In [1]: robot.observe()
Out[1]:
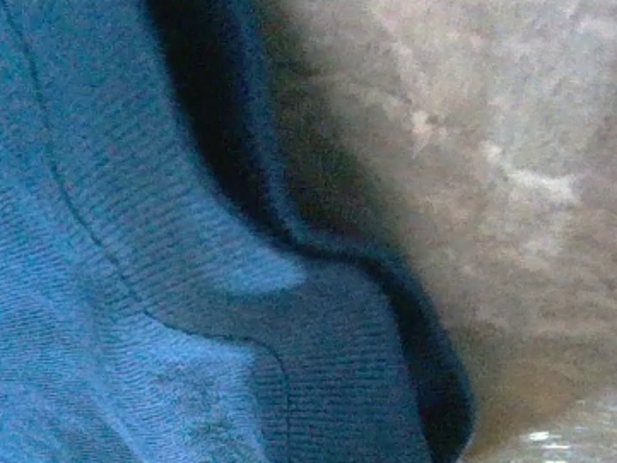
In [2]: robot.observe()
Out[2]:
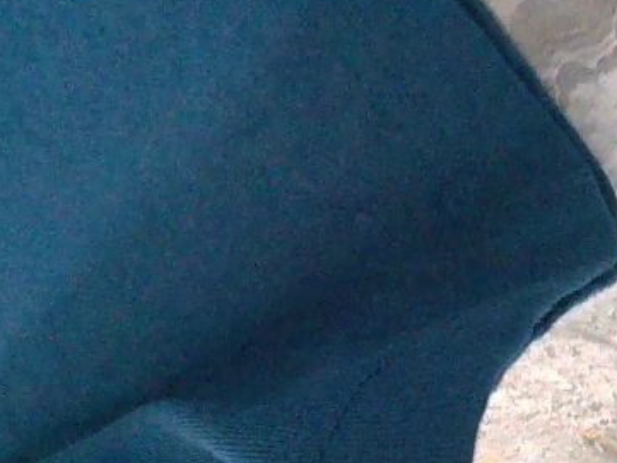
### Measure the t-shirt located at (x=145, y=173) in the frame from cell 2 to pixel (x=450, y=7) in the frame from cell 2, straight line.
88 mm

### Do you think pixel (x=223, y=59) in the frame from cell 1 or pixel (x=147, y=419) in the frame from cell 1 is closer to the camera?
pixel (x=223, y=59) in the frame from cell 1

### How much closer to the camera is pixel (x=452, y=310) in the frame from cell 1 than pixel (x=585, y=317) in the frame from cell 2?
83 mm

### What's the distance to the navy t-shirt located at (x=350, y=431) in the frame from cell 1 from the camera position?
64 mm

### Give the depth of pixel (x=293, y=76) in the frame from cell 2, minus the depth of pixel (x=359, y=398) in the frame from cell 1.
79 mm

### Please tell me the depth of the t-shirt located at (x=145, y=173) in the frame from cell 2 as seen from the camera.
173 mm

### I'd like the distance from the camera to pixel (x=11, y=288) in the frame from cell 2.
225 mm

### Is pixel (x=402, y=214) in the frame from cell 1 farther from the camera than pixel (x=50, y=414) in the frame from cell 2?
no

